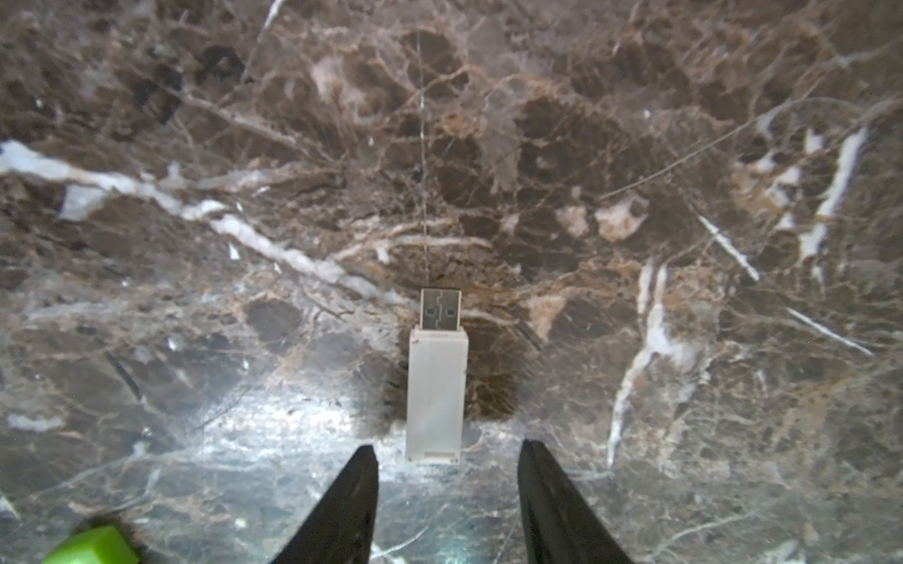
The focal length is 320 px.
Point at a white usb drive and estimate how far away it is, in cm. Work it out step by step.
Pixel: (436, 390)
Edges: (432, 464), (442, 288)
Size in pixels = sqrt((442 - 432)**2 + (464 - 288)**2) = 176 px
True size ~ 5.3 cm
Depth = focal length * true size / size in pixels = 320 * 5.3 / 176 = 9.6 cm
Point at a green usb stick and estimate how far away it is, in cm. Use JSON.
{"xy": [92, 546], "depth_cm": 10.0}
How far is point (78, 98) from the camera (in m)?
0.083
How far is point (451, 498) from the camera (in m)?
0.114
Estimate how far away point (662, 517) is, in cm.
12.2
